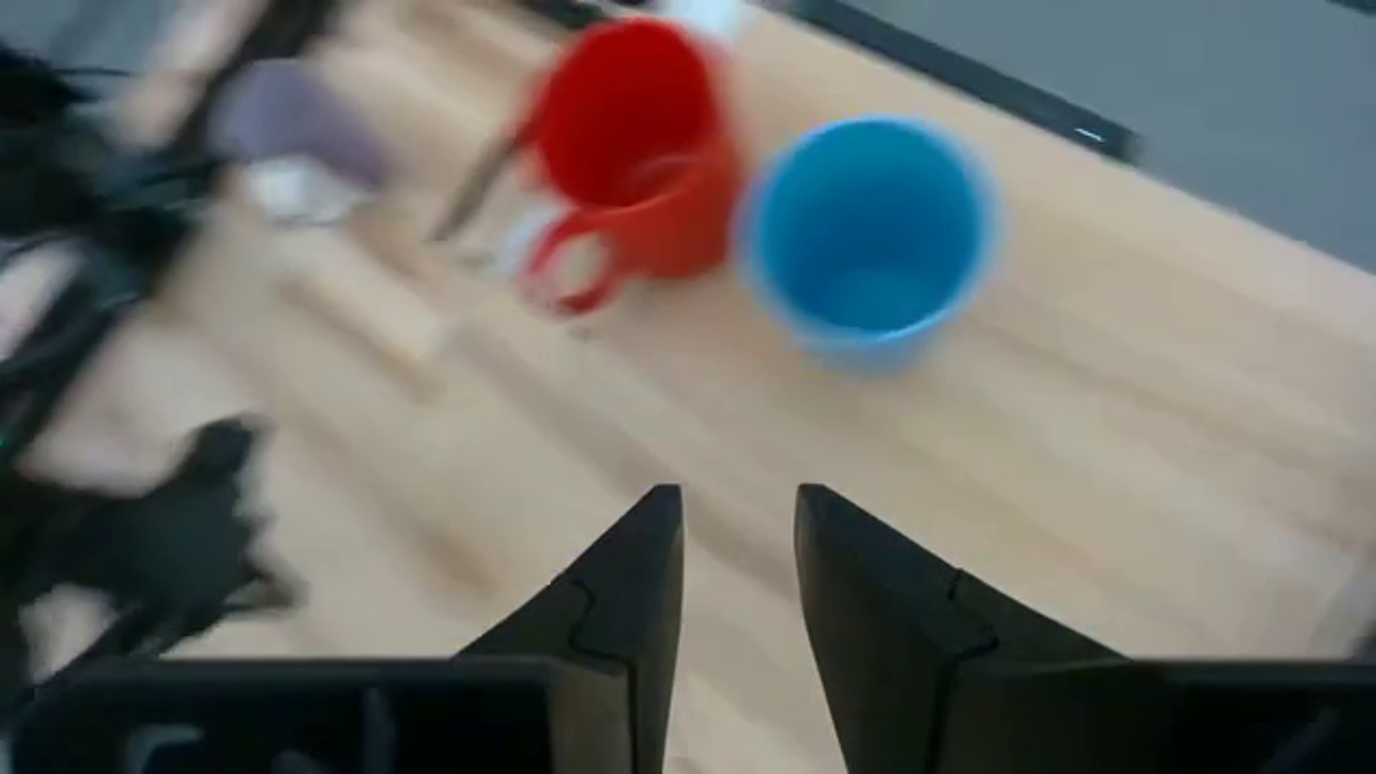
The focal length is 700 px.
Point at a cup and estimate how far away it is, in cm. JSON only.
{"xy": [871, 211], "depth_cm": 28.6}
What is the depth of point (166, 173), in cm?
64.0
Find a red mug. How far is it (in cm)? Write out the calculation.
Pixel: (624, 132)
Opposite edges: (533, 107), (728, 248)
Span in the image = sqrt((728 - 533)^2 + (248 - 107)^2) = 241 px
True span: about 10.7 cm
Distance = focal length * true span / span in the image = 700 * 10.7 / 241 = 31.1 cm
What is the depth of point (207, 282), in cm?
64.1
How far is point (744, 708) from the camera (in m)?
0.445
